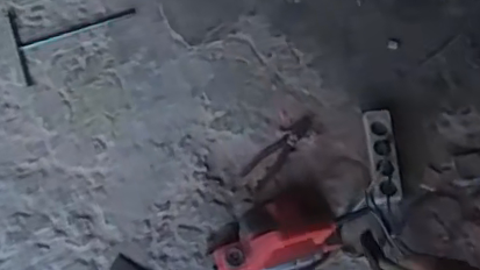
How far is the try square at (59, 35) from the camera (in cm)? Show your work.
Edges: (6, 14), (136, 11)
Actual size ≈ 31.0 cm
Size in the image = √((136 - 6)² + (14 - 11)²) = 130 px
Focal length ≈ 660 px
Depth = focal length × actual size / size in the image = 660 × 31.0 / 130 = 157.4 cm
